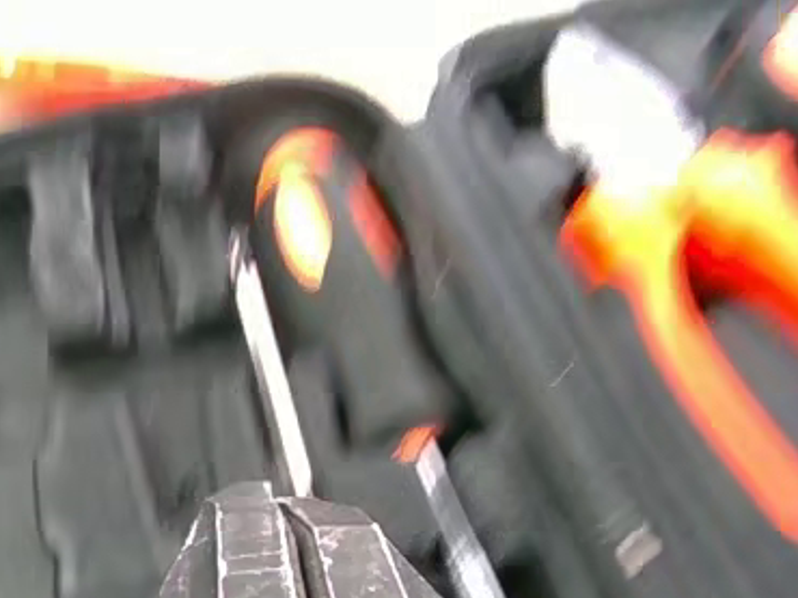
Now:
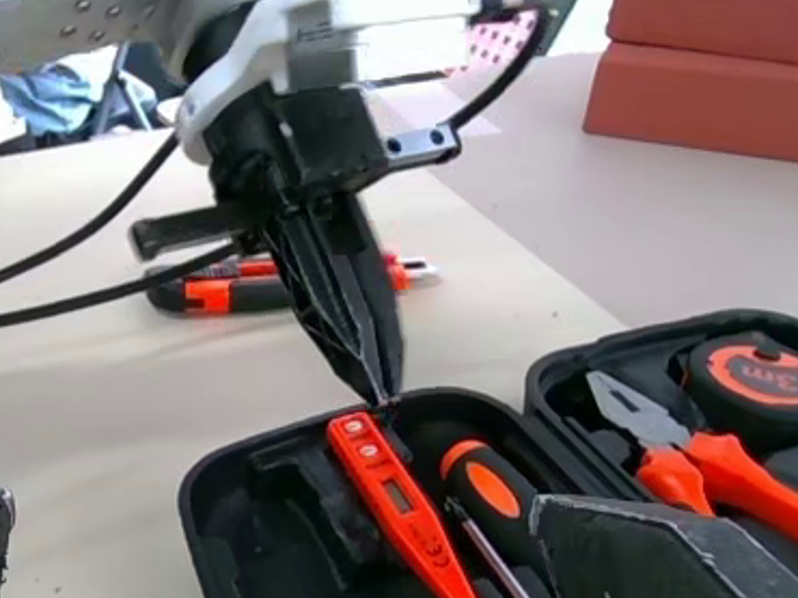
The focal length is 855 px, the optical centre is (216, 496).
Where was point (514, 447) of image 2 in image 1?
[382, 171]
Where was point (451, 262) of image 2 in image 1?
out of view
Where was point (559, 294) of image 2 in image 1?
out of view
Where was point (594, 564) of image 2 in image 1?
on the gripper
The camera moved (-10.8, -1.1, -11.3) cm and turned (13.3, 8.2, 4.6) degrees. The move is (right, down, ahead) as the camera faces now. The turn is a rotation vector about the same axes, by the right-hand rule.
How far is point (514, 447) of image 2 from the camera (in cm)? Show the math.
Same point in image 1: (382, 171)
Lens distortion: small
With the camera's turn undone = (382, 171) rotated by (-13.3, -8.2, -4.6) degrees = (234, 380)
Shift in x = 234 - 514 = -280 px
Pixels from centre = 234 - 216 = 18 px
Depth = (focal length × move right - pixels from centre × move ahead) / shift = (855 × (-10.8) - 18 × (-11.3)) / (-280) = (-9234 - (-203.4)) / (-280) = -9030.6 / (-280) = 32.3 cm
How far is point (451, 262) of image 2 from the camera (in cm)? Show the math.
Same point in image 1: out of view, so can't triangulate
Depth by eye ≈ 47.3 cm
